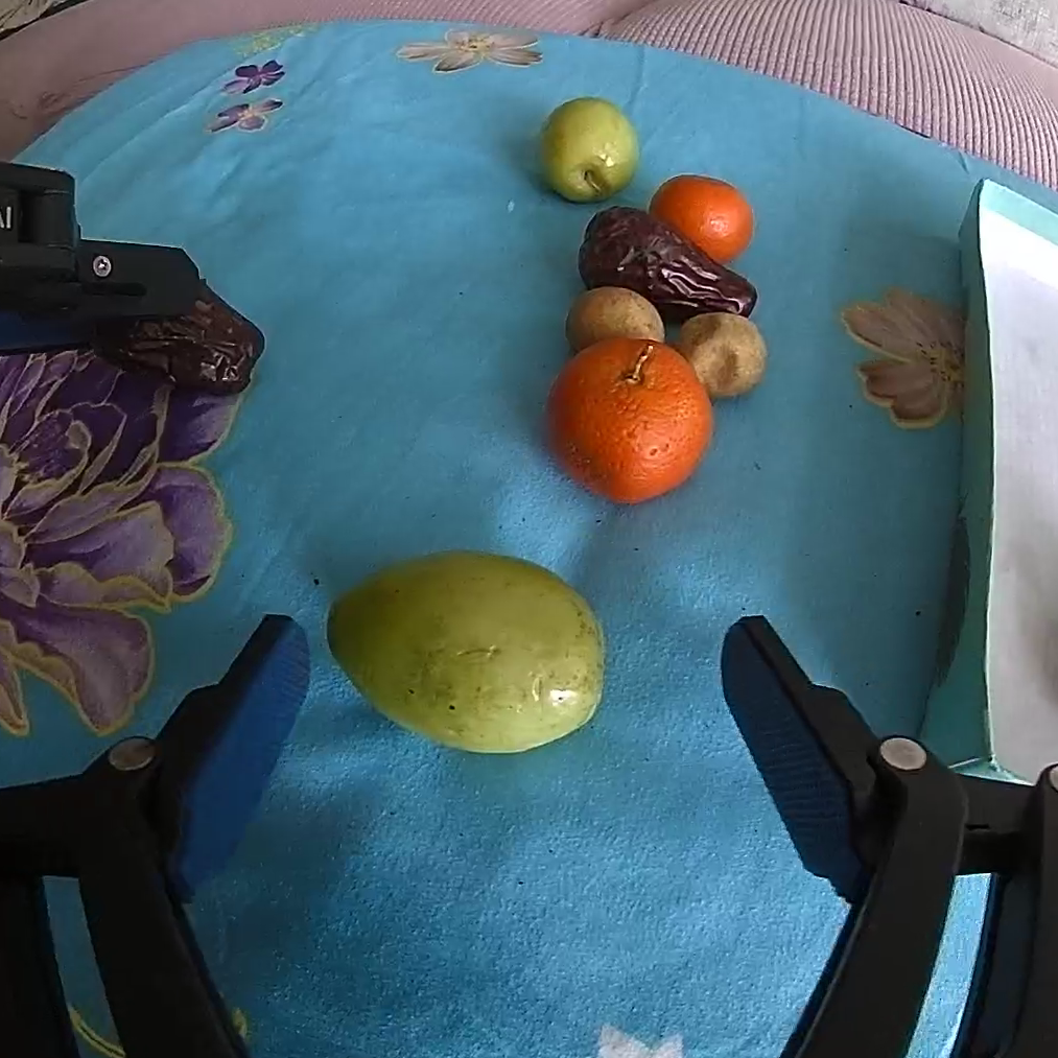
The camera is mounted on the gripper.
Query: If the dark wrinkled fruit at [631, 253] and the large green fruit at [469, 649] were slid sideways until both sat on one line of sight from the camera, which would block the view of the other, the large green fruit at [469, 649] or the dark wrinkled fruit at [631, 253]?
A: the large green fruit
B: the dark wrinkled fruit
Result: A: the large green fruit
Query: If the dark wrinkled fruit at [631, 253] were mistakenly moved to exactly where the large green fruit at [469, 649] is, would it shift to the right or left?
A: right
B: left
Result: B: left
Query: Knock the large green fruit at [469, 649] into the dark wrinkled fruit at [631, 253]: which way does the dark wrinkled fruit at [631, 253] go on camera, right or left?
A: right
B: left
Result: A: right
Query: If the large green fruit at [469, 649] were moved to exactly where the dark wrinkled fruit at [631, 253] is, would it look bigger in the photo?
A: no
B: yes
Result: A: no
